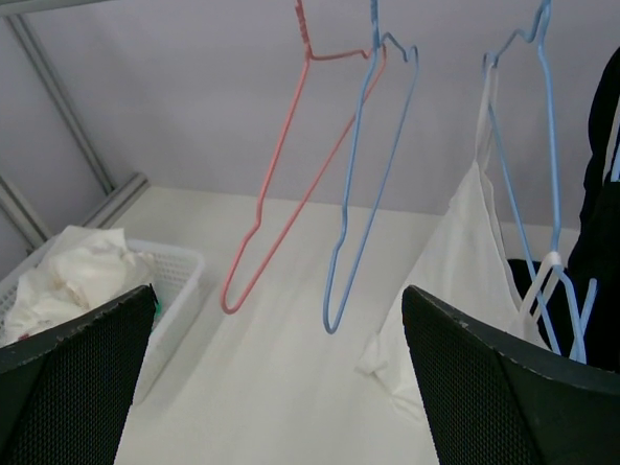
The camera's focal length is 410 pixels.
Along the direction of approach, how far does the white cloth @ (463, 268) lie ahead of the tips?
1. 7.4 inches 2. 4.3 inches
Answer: 1. 7.4 inches
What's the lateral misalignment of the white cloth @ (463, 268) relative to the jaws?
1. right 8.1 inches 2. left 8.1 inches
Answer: 1. right 8.1 inches
